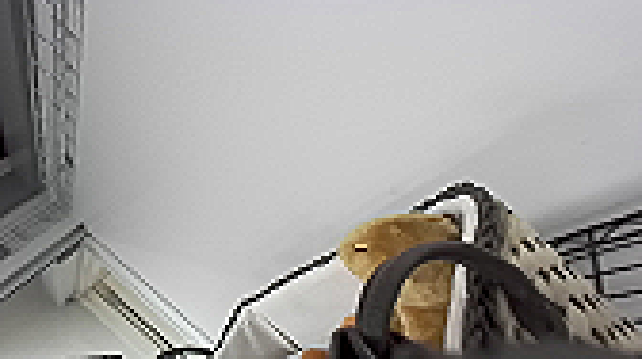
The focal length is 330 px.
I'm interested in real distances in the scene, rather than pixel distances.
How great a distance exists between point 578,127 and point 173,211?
86.8cm

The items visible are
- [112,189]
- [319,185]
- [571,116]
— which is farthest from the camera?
[112,189]

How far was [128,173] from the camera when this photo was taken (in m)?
0.897

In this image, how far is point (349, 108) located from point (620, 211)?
0.335 metres

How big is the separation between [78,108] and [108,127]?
0.106 metres

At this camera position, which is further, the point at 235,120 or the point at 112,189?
the point at 112,189

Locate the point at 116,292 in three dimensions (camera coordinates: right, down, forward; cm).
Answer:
(-131.9, 74.2, 224.4)

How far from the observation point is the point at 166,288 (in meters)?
1.292

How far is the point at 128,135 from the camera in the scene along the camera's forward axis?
2.583 feet

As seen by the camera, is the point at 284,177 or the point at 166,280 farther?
the point at 166,280

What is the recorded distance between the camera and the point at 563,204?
396 millimetres

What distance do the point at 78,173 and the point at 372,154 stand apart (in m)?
1.010

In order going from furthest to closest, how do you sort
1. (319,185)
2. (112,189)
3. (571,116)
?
(112,189), (319,185), (571,116)

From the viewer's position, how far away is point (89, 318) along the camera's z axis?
2191 millimetres

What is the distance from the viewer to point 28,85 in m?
0.816

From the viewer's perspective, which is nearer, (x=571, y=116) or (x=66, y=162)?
(x=571, y=116)

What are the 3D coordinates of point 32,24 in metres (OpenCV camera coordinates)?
(-0.591, -0.334, 0.700)

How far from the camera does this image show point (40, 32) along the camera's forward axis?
2.293 feet

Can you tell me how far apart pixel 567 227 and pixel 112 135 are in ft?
3.029

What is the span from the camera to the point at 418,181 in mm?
478

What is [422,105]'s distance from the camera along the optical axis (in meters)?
0.405

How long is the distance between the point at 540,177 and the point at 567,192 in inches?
1.34

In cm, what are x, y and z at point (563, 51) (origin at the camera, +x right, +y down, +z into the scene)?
(23.3, -12.1, 30.6)
